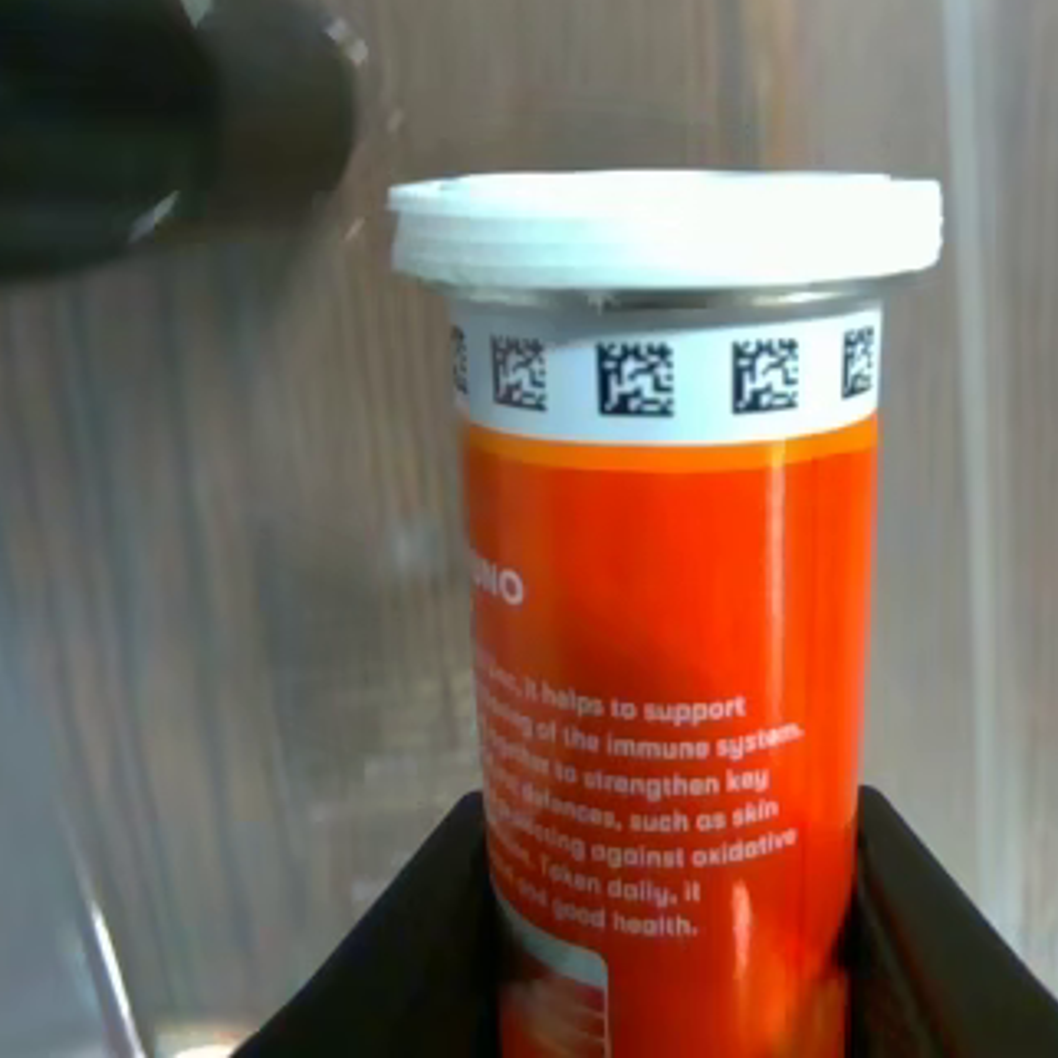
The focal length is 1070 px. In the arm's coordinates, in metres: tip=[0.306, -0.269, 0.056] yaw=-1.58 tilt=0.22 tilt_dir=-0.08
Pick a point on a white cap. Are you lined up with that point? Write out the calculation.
White cap: pixel (596, 231)
Going straight down, the gripper lands at: (675, 846)
Error right in the picture ≈ -0.005 m
Error up in the picture ≈ 0.054 m
Picture right, in the arm's axes = (cos(yaw), sin(yaw)) = (cos(-1.58), sin(-1.58)) = (-0.009, -1.000)
Picture up, in the arm's axes = (-sin(yaw), cos(yaw)) = (1.000, -0.009)
Move = error right × picture right + error up × picture up = -0.005 × (-0.009, -1.000) + 0.054 × (1.000, -0.009) = (0.054, 0.005) m
Target = tip + move = (0.306, -0.269) + (0.054, 0.005) = (0.360, -0.264) m
Length of the move = √(0.054² + 0.005²) = 0.054 m
Lined up (within 0.02 m)? 0.054 ≥ 0.02, so no
